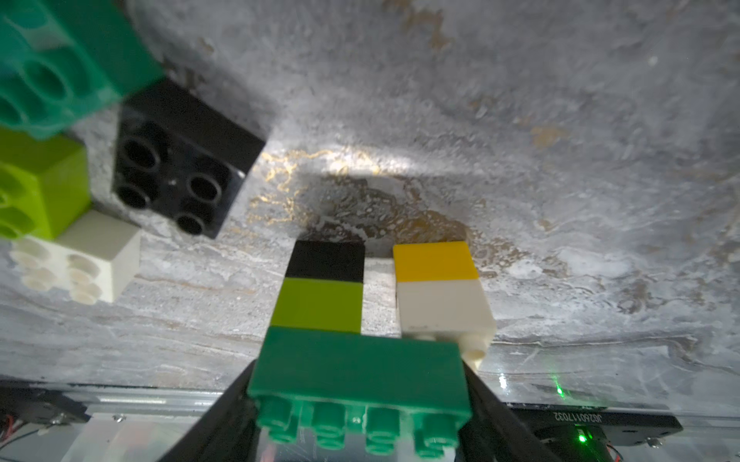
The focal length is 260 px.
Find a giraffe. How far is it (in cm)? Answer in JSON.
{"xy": [351, 360], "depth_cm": 7.8}
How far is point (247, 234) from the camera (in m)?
0.114
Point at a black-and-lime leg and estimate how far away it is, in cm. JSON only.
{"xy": [320, 287], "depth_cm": 9.6}
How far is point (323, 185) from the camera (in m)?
0.097
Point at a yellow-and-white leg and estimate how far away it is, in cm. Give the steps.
Pixel: (440, 287)
Edge pixels: (397, 310), (489, 304)
Apparent size = √((489 - 397)² + (310 - 304)²) = 92 px
Actual size ≈ 3.2 cm
Distance from the camera = focal length · actual size / apparent size = 260 · 3.2 / 92 = 9.0 cm
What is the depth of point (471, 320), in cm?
8.7
